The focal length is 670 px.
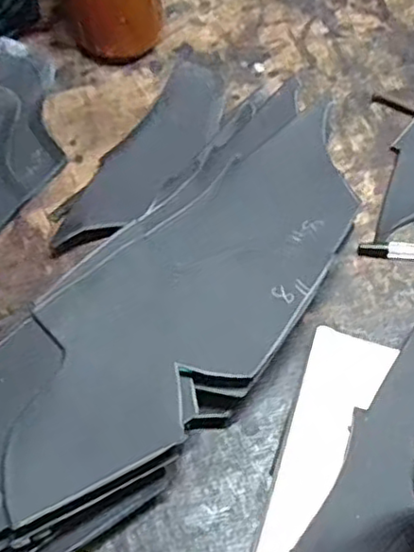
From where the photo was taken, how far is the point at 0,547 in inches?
11.06

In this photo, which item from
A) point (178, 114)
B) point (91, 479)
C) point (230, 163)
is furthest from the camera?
point (178, 114)

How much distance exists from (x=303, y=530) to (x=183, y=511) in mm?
65

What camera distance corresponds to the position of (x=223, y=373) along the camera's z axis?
31.3 centimetres

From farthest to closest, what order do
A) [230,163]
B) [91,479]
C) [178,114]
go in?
1. [178,114]
2. [230,163]
3. [91,479]

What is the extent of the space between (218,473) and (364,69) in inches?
11.48

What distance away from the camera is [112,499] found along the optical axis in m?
0.303

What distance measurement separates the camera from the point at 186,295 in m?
0.331

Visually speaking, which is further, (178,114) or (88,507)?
(178,114)

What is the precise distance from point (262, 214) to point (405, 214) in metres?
0.101

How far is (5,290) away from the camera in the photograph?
1.252 ft

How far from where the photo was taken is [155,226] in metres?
0.352

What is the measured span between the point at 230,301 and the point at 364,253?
0.099 meters

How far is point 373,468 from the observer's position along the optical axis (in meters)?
0.293

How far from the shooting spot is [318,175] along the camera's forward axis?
0.364 metres

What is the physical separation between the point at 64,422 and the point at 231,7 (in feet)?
1.082

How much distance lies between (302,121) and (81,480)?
9.14 inches

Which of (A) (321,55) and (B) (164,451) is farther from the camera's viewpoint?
(A) (321,55)

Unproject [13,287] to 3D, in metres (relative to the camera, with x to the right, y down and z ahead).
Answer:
(-0.105, 0.007, 0.382)

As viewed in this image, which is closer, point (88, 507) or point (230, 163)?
point (88, 507)

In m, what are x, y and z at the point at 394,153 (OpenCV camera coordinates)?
(0.119, -0.078, 0.417)

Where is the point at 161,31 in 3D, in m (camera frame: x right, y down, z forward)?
(-0.030, -0.169, 0.481)

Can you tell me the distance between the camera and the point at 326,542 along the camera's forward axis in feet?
0.903
